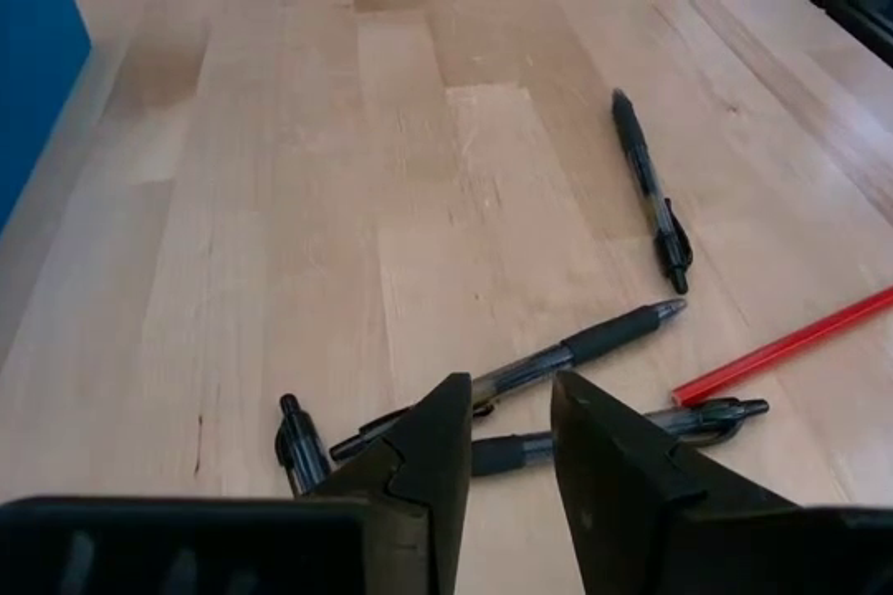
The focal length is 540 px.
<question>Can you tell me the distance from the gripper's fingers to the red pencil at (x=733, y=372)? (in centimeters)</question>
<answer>approximately 12.1 cm</answer>
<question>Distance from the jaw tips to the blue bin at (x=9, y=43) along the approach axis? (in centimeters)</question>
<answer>approximately 16.7 cm</answer>
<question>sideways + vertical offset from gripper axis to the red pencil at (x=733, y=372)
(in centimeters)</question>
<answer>right: 8.7 cm, then down: 3.5 cm</answer>
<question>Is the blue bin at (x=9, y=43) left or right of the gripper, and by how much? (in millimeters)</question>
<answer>left: 216 mm</answer>
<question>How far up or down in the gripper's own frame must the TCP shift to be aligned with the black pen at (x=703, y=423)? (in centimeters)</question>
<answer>down: 4.3 cm</answer>
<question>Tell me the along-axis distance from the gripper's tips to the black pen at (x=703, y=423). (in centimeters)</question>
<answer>approximately 5.6 cm</answer>
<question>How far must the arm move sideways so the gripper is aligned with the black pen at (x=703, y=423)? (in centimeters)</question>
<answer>right: 6.9 cm</answer>
